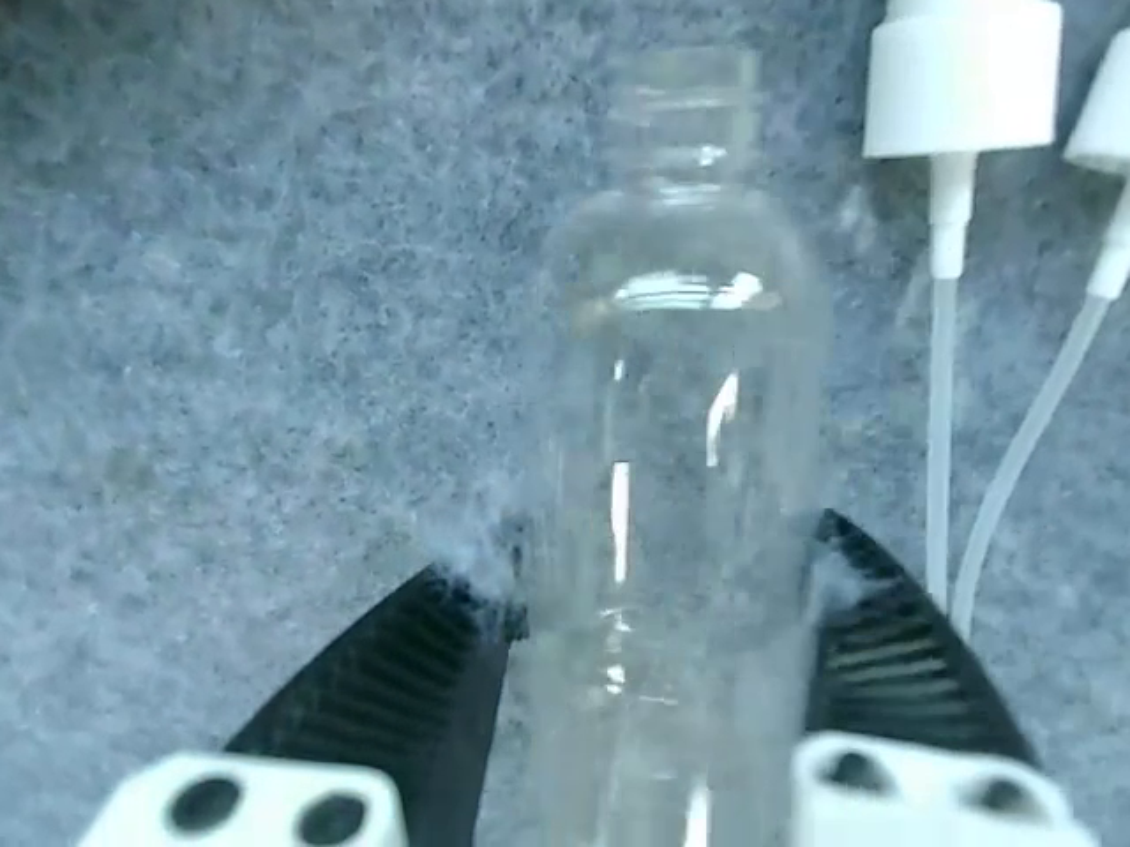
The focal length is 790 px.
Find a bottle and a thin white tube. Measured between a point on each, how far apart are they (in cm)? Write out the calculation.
Bottle: at (641, 445), depth ≈ 12.4 cm
Thin white tube: at (1088, 318), depth ≈ 12.5 cm
Offset in the image plane ≈ 7.2 cm
Depth offset = 12.5 − 12.4 = 0.1 cm
Total distance = √(offset in the image plane² + depth offset²) = √(7.2² + 0.1²) = 7.2 cm
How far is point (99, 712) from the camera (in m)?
0.154
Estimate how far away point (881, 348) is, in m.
0.127
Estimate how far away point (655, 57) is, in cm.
11.5
